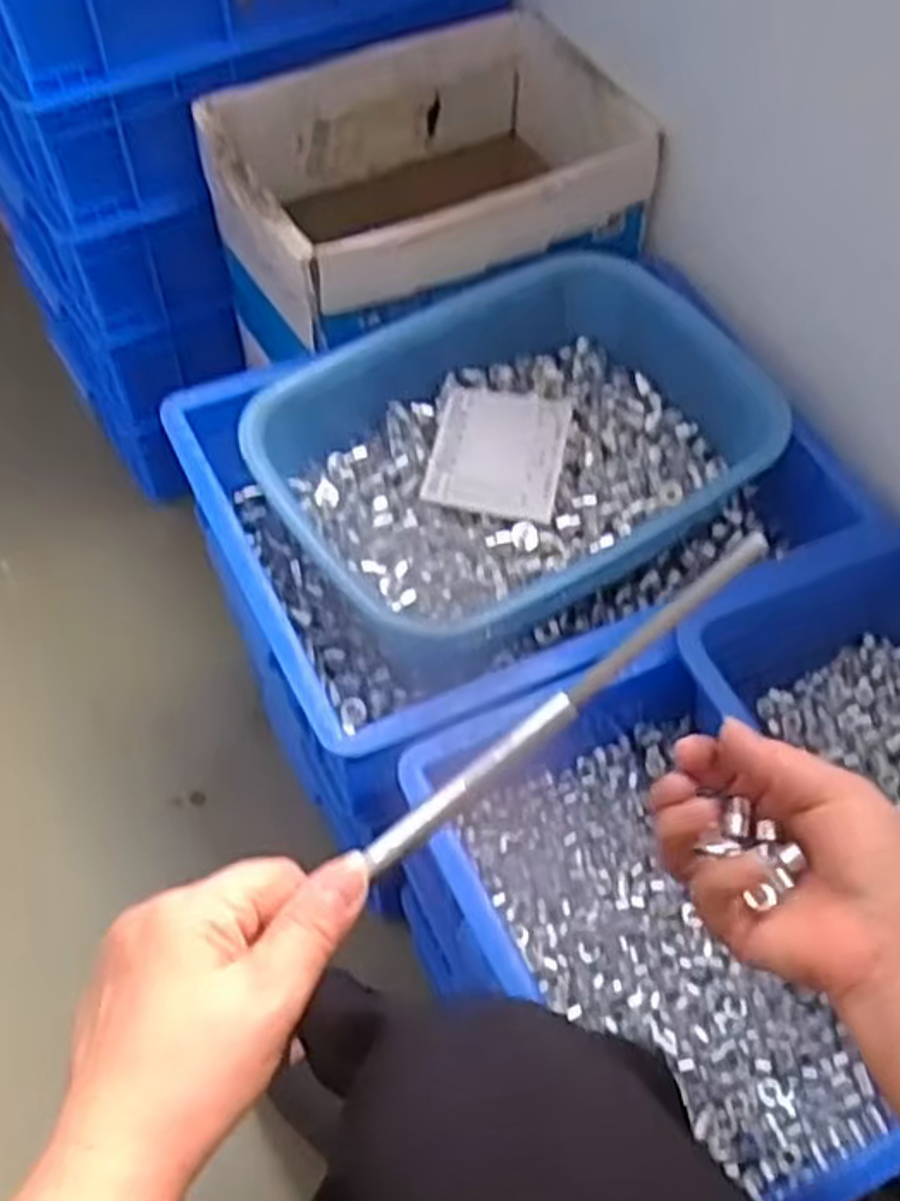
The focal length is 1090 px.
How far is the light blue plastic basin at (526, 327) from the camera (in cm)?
77.2
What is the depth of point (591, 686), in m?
0.391
